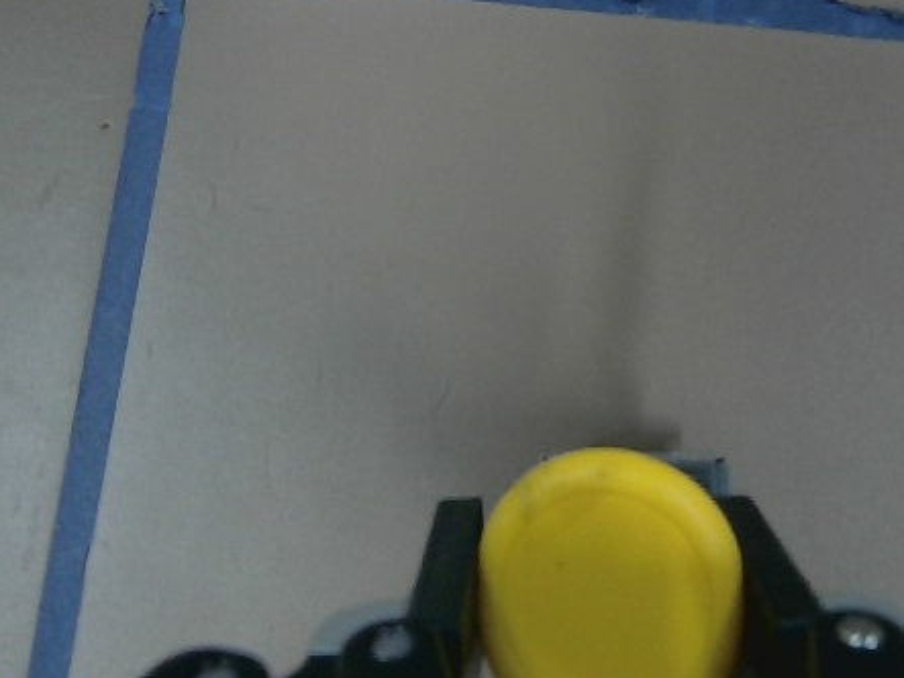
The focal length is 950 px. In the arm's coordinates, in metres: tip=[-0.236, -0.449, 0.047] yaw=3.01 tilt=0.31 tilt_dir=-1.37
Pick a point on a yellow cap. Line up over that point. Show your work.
Yellow cap: pixel (617, 570)
Going straight down, the gripper lands at: (594, 556)
Offset right in the image: about 0.005 m
Offset up in the image: about 0.003 m
Image right, in the arm's axes = (cos(yaw), sin(yaw)) = (cos(3.01), sin(3.01)) = (-0.991, 0.131)
Image up, in the arm's axes = (-sin(yaw), cos(yaw)) = (-0.131, -0.991)
Move = offset right * image right + offset up * image up = 0.005 * (-0.991, 0.131) + 0.003 * (-0.131, -0.991) = (-0.005, -0.002) m
Goal = tip + move = (-0.236, -0.449) + (-0.005, -0.002) = (-0.241, -0.451) m
Length of the move = sqrt((-0.005)^2 + (-0.002)^2) = 0.005 m
Lined up already (within 0.02 m)? 0.005 < 0.02, so yes
